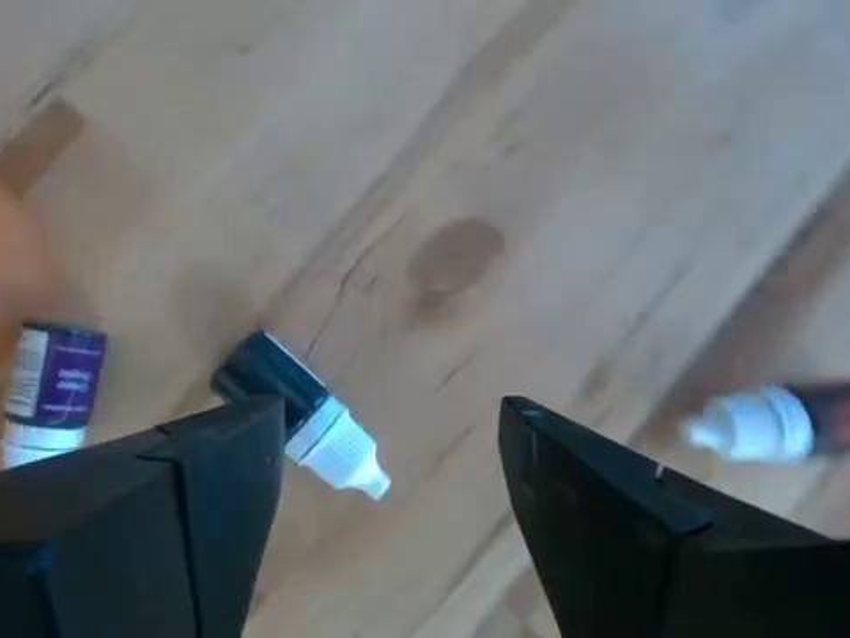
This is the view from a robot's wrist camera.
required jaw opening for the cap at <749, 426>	1.6 cm
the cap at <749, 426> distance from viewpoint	13.4 cm
